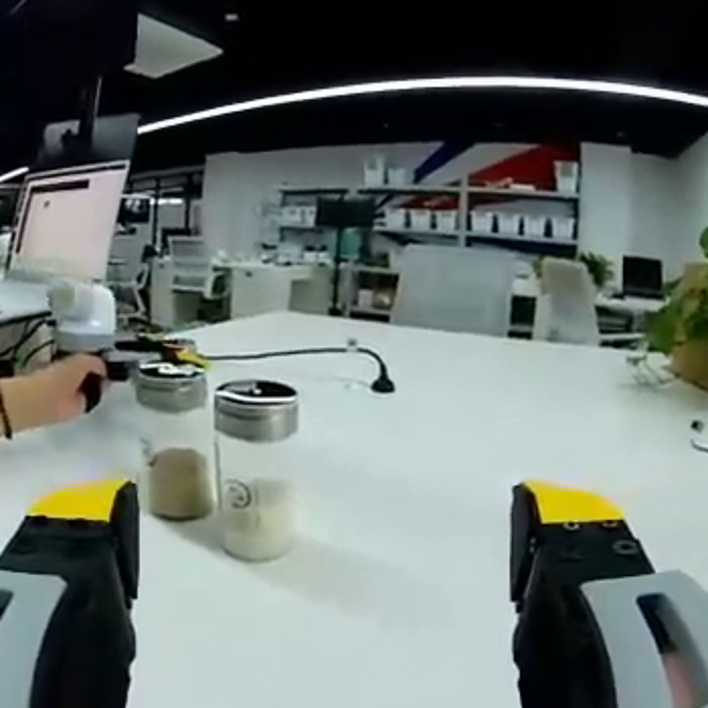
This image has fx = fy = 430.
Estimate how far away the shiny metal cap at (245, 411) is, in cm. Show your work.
True size ≈ 5.1 cm
Endpoints: (215, 411), (296, 411)
Apparent size = 296 − 215 = 81 px
Distance = focal length × true size ÷ apparent size = 430 × 5.1 ÷ 81 = 27.1 cm
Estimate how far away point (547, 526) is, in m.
0.079
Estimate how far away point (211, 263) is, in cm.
394.3
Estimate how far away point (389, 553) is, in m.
0.275
